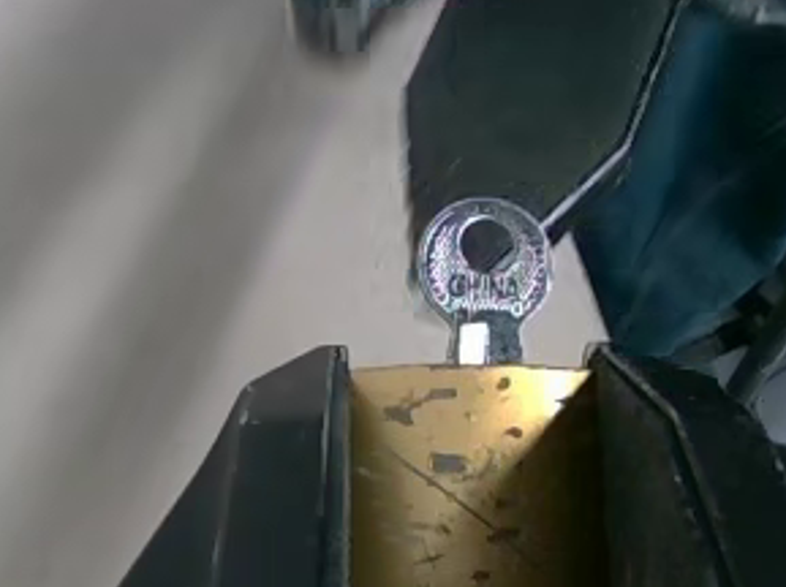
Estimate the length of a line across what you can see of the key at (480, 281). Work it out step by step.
Physical size: about 1.3 cm
Opposite edges: (420, 281), (550, 281)
Apparent size = 550 - 420 = 130 px
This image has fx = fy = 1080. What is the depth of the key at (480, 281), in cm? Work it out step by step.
Distance = focal length * physical size / apparent size = 1080 * 1.3 / 130 = 10.8 cm
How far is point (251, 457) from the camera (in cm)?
7.8
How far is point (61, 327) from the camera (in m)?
0.211
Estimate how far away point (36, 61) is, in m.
0.245
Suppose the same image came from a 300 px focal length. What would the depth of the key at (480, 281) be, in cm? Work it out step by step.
Distance = focal length * physical size / apparent size = 300 * 1.3 / 130 = 3.0 cm
